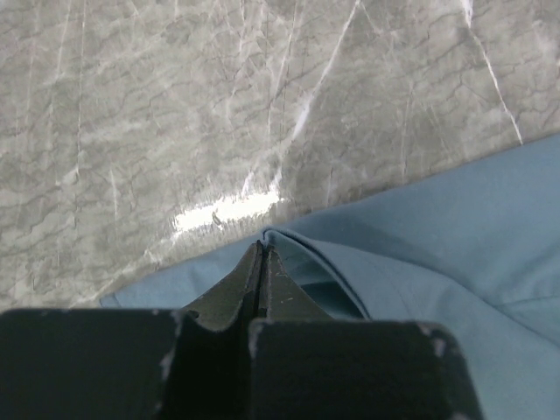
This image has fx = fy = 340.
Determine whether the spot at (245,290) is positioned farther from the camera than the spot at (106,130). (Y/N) N
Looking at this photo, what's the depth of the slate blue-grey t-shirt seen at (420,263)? 7.4 inches
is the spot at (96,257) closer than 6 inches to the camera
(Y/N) N
